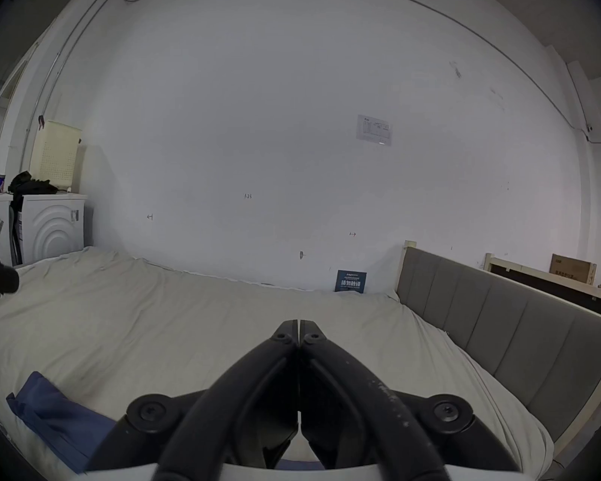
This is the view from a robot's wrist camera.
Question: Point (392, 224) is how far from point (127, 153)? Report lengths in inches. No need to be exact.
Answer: Around 71 inches

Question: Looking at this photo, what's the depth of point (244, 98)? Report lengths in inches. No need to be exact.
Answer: Around 41 inches

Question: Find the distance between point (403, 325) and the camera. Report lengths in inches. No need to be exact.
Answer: Around 30 inches

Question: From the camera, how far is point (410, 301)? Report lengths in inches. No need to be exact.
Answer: Around 37 inches

